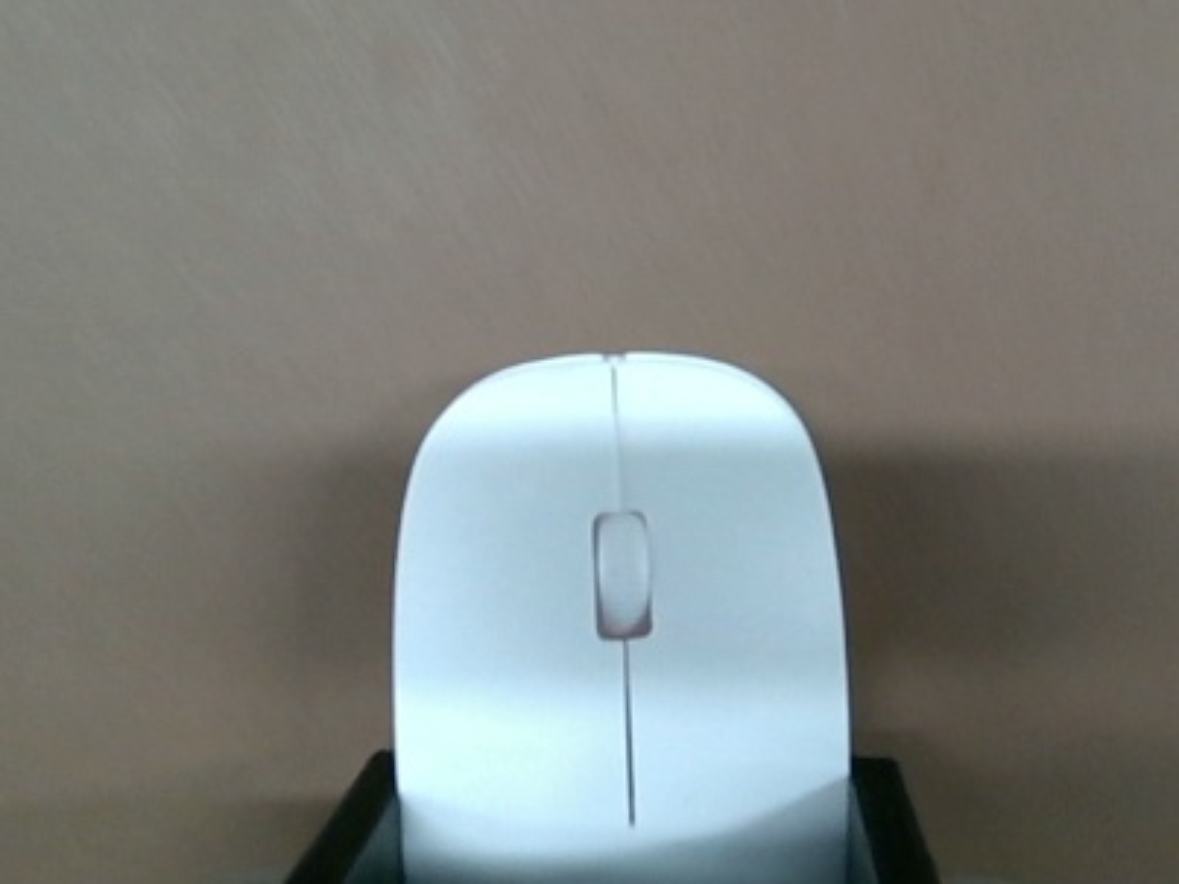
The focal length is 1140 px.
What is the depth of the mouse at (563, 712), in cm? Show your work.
Real span ≈ 5.8 cm
Opposite edges: (396, 712), (846, 712)
Span in the image = 846 − 396 = 450 px
Distance = focal length × real span ÷ span in the image = 1140 × 5.8 ÷ 450 = 14.7 cm
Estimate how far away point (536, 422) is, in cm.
15.2
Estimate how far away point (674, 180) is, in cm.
16.3
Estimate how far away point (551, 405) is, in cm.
15.3
